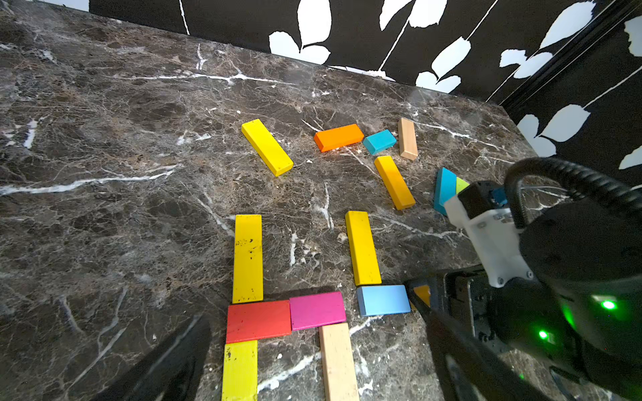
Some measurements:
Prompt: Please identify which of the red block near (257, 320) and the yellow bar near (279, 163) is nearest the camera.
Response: red block

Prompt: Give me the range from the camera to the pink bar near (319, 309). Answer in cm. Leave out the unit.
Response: 23.8

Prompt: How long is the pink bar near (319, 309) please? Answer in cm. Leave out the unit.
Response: 5.9

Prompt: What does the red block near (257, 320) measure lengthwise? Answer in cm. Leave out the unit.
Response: 5.8

